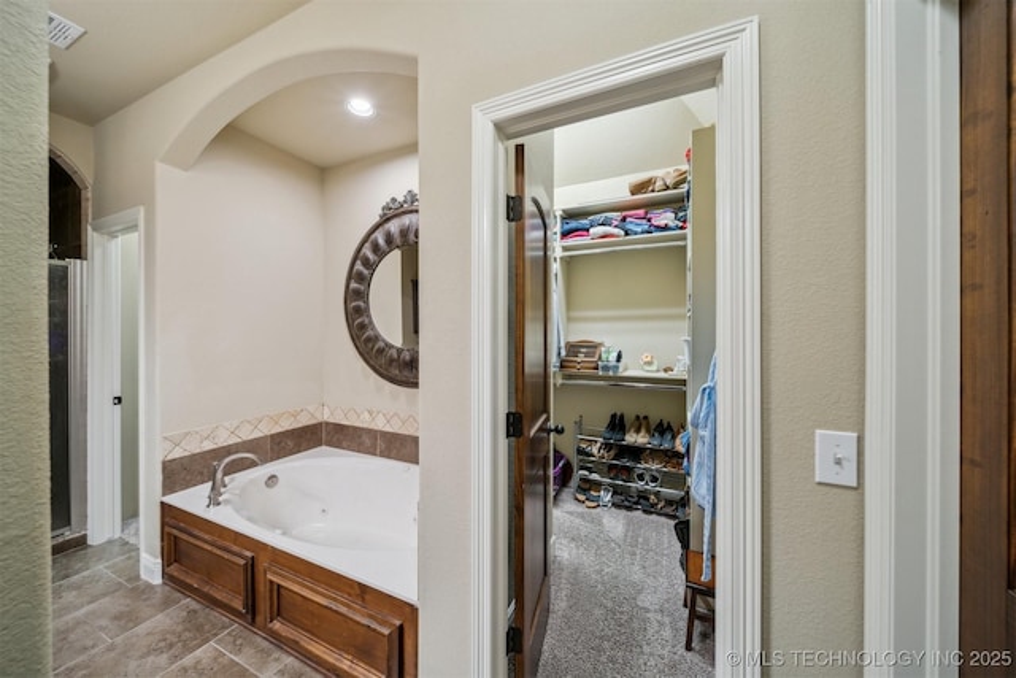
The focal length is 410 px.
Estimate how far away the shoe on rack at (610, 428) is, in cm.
330.2
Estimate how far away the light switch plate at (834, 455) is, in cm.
89.4
